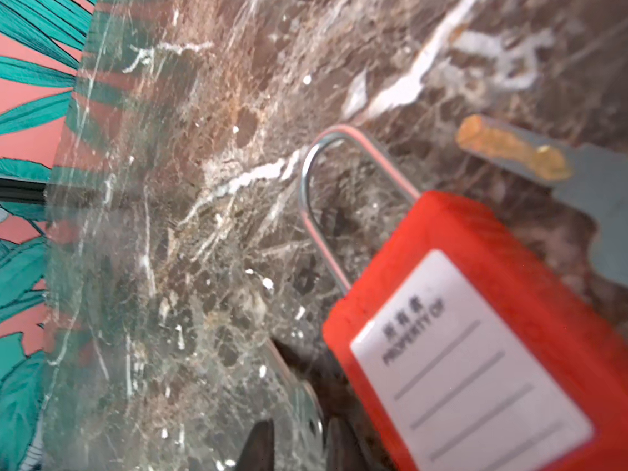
If the wrist camera were remounted upside down, on which side of the gripper would the marble show up in its photos, right or left?
Left.
If a waterline drawn on the image rose steadily from its bottom edge, which of the padlock or the marble would it reach first?
The padlock.
Camera's-eye view: which sideways move, right or left, would carry the gripper clear of the marble?
Left.
